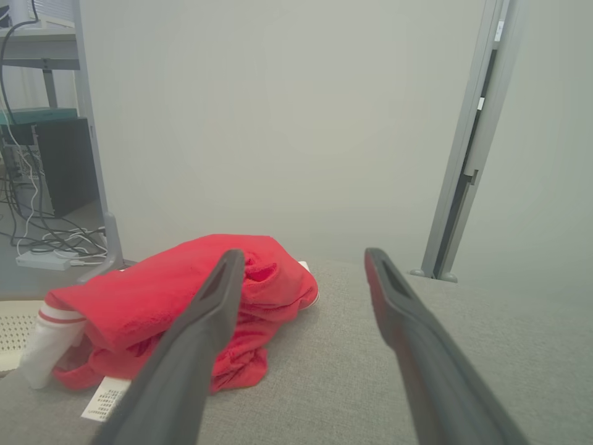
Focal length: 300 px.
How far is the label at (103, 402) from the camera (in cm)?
20.6
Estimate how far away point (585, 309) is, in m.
0.422
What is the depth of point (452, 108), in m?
0.634
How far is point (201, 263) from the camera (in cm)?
25.4
